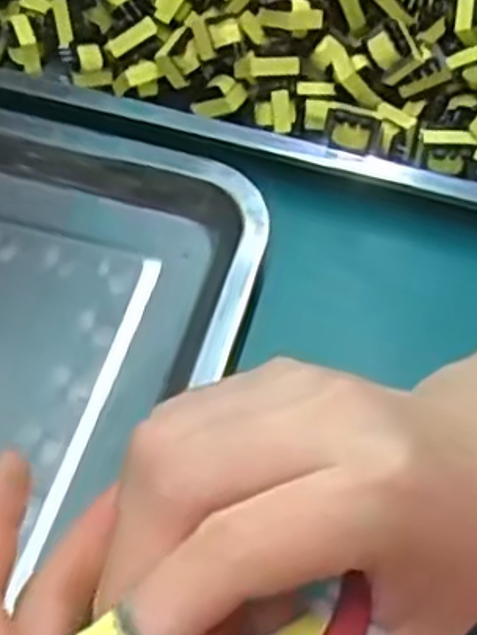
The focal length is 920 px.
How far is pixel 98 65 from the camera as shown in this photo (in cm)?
43.4

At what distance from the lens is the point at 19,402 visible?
1.178 ft

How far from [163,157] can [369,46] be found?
0.106 metres

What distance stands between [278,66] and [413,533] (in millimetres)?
247

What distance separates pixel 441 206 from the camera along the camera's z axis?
1.297 feet

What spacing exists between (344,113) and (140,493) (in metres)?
0.219

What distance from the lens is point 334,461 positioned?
218mm

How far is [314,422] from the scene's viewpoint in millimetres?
226

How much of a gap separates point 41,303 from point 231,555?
0.647 ft

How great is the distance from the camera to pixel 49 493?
0.342m

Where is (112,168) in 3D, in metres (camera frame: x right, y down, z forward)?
(-0.056, -0.066, 0.399)

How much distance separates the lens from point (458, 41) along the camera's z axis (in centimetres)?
42.2

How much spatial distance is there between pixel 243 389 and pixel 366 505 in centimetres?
4.6

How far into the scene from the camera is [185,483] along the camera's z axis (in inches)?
8.65

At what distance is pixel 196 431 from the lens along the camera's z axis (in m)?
0.230

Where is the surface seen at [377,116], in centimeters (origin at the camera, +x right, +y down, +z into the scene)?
(6.3, -9.0, 40.7)

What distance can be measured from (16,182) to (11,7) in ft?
0.350

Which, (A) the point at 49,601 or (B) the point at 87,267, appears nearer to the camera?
(A) the point at 49,601

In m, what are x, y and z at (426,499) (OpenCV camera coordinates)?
(0.041, 0.039, 0.216)
